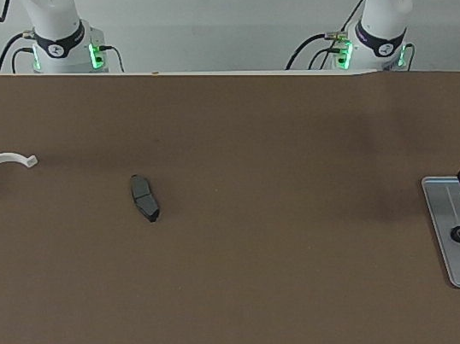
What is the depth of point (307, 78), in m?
1.251
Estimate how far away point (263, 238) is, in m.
0.991
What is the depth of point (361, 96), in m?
1.215
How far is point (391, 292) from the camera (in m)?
0.932
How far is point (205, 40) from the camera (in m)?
1.956
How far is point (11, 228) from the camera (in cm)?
99.5
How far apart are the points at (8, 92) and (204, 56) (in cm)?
96.5
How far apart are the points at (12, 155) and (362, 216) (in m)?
0.719
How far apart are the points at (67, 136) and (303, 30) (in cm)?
111.9
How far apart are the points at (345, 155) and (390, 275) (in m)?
0.278
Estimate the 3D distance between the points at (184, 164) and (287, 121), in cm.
25.5
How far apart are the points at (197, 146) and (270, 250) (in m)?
0.286
